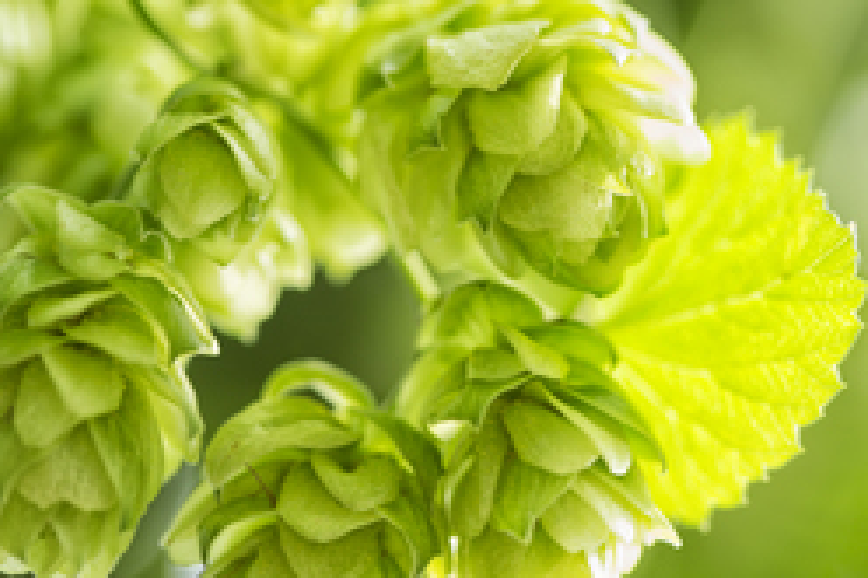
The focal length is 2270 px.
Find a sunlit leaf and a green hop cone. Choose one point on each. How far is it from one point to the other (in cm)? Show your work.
Sunlit leaf: pixel (736, 320), depth: about 21.5 cm
Green hop cone: pixel (64, 394), depth: about 19.5 cm
Gap across the image: about 6.0 cm
Depth gap = 21.5 - 19.5 = 2.0 cm
Straight-line distance = sqrt(gap across the image^2 + depth gap^2) = sqrt(6.0^2 + 2.0^2) = 6.3 cm
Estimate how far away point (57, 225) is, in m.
0.200
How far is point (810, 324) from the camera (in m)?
0.207
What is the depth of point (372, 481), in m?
0.200
